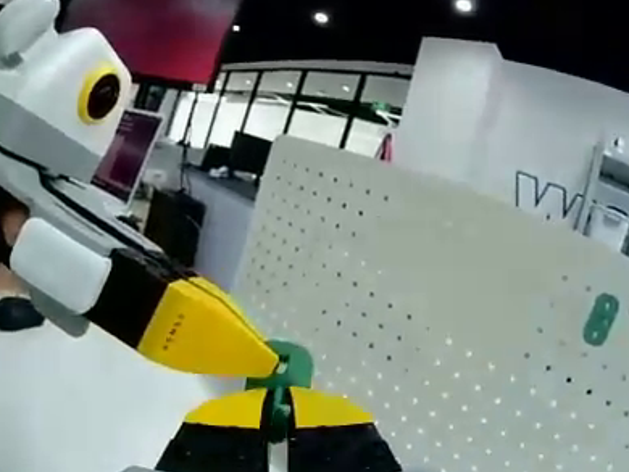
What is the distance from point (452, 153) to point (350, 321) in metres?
2.385

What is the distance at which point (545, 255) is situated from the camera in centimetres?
25.1

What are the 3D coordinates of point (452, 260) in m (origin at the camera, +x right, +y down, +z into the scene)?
(0.135, 0.024, 0.314)

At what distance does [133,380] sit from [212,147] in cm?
276.4

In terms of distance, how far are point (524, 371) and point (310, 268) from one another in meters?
0.285

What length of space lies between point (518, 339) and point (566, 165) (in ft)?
8.383

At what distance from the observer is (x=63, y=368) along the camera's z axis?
346 millimetres

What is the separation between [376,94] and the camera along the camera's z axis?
3.781m

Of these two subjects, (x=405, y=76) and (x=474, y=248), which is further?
(x=405, y=76)

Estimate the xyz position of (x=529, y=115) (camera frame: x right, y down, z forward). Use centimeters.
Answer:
(176.1, -94.9, 223.0)

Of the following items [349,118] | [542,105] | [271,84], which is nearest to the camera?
[542,105]

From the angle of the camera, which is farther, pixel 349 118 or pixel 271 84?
pixel 271 84

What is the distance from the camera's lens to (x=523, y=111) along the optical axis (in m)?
2.266

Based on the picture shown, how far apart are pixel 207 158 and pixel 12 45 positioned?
2.974m

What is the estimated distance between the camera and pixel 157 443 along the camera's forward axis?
0.313 metres

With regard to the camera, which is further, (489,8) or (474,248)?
(489,8)

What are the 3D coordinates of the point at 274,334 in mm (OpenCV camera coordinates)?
(-55, 141, 471)

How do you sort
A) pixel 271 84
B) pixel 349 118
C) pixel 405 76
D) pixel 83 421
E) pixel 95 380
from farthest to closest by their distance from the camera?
pixel 271 84, pixel 349 118, pixel 405 76, pixel 95 380, pixel 83 421

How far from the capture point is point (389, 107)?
363.7 cm

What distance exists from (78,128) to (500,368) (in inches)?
14.08

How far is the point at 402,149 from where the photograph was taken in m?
2.716

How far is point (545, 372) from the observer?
237mm

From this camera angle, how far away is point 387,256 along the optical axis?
36.3 cm
